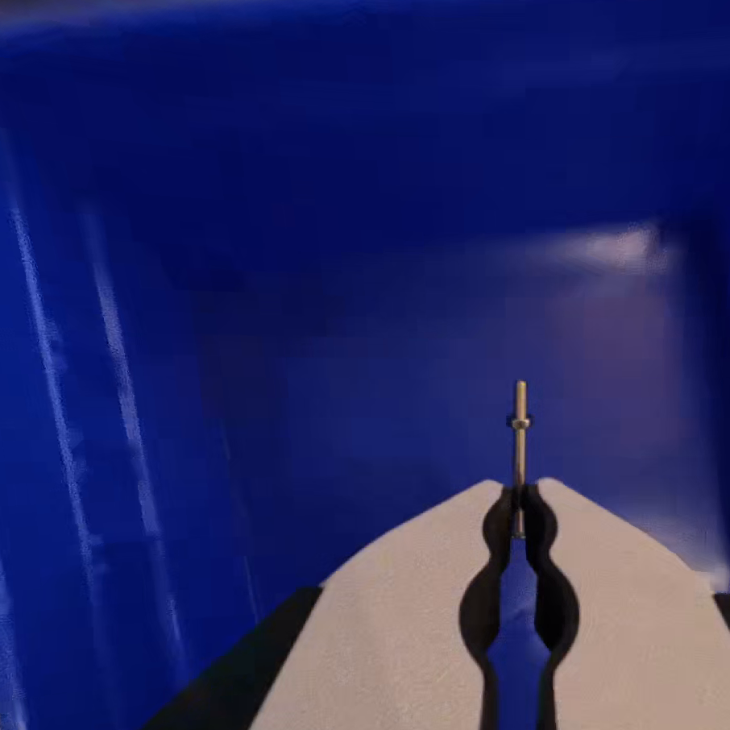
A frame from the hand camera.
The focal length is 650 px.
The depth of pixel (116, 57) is 16 cm.
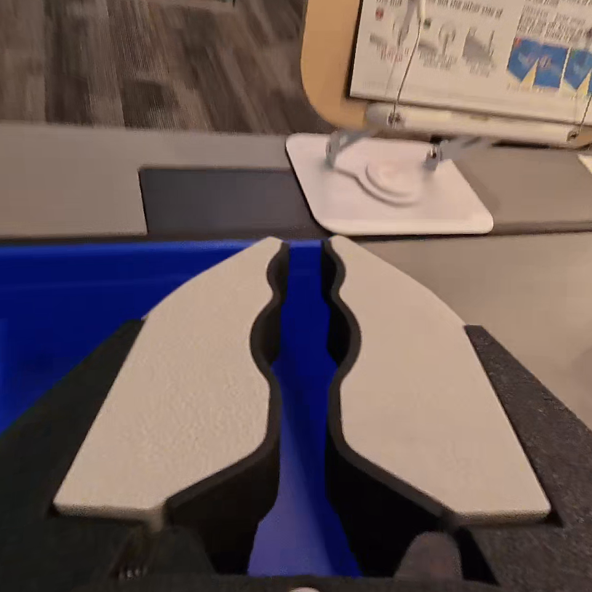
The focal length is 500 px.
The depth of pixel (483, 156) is 67 cm.
